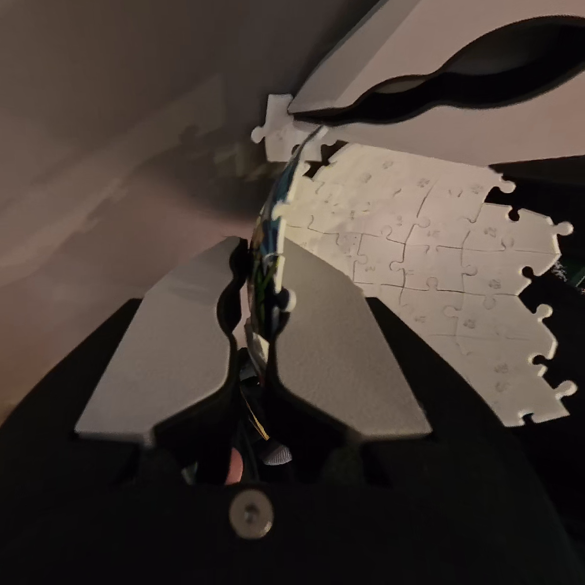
The z-distance from the camera to point 345,398 is 7.2 centimeters.
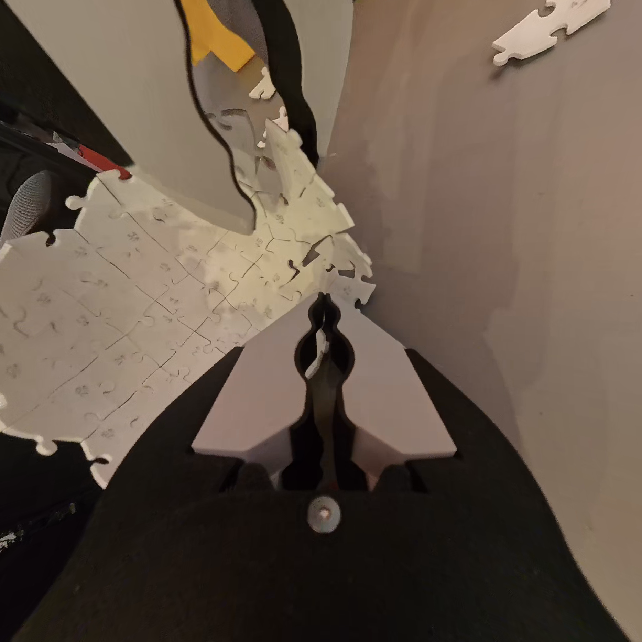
The z-distance from the camera to point 418,444 is 6.5 centimeters.
